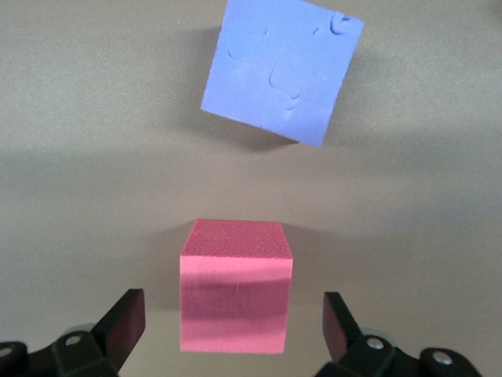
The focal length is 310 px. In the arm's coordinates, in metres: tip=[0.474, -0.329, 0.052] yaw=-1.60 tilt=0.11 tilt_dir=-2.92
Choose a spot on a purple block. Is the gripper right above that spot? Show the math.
Purple block: pixel (285, 51)
Spot straight below the gripper: (234, 306)
Gap right in the image ≈ 0.027 m
Gap up in the image ≈ 0.128 m
Image right, in the arm's axes = (cos(yaw), sin(yaw)) = (cos(-1.60), sin(-1.60)) = (-0.029, -1.000)
Image up, in the arm's axes = (-sin(yaw), cos(yaw)) = (1.000, -0.029)
Move = gap right * image right + gap up * image up = 0.027 * (-0.029, -1.000) + 0.128 * (1.000, -0.029) = (0.127, -0.031) m
New position = tip + move = (0.474, -0.329) + (0.127, -0.031) = (0.601, -0.360) m
Distance to move = sqrt(0.127^2 + (-0.031)^2) = 0.131 m
Lined up (within 0.02 m)? 0.131 >= 0.02, so no
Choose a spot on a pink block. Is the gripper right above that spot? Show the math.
Pink block: pixel (236, 263)
Spot straight below the gripper: (234, 306)
Gap right in the image ≈ 0.002 m
Gap up in the image ≈ 0.026 m
Image right, in the arm's axes = (cos(yaw), sin(yaw)) = (cos(-1.60), sin(-1.60)) = (-0.029, -1.000)
Image up, in the arm's axes = (-sin(yaw), cos(yaw)) = (1.000, -0.029)
Move = gap right * image right + gap up * image up = 0.002 * (-0.029, -1.000) + 0.026 * (1.000, -0.029) = (0.026, -0.003) m
New position = tip + move = (0.474, -0.329) + (0.026, -0.003) = (0.500, -0.332) m
Distance to move = sqrt(0.026^2 + (-0.003)^2) = 0.026 m
Lined up (within 0.02 m)? 0.026 >= 0.02, so no
